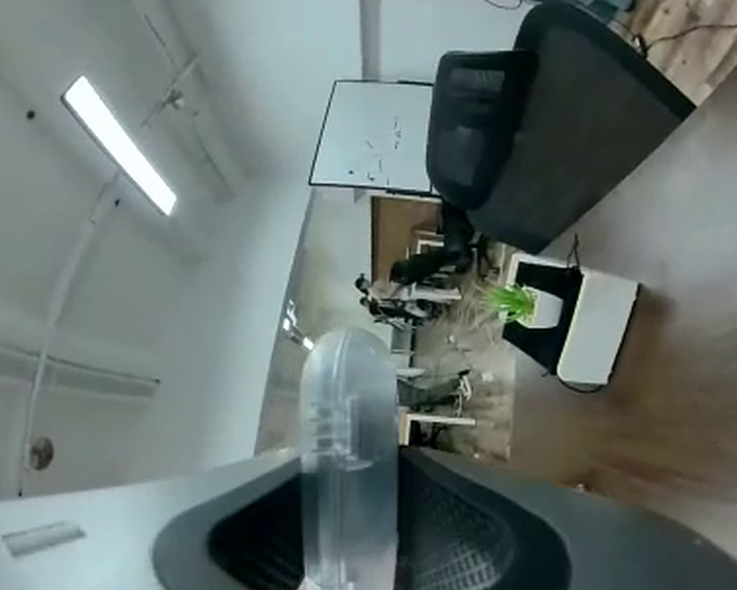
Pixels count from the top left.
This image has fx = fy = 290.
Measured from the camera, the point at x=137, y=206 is two hundred twenty-seven centimetres away.
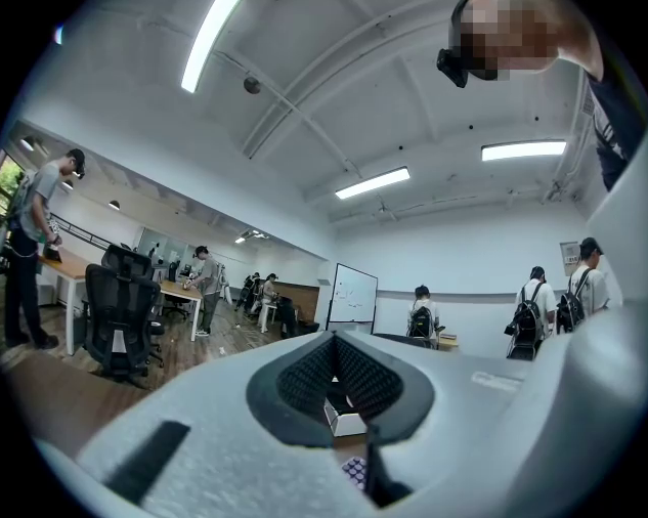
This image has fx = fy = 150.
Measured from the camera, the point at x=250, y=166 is two hundred fifty-five centimetres away.
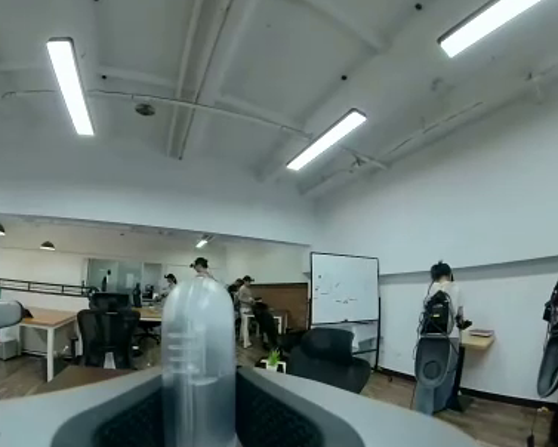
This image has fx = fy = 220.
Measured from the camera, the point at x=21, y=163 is two hundred two centimetres away.
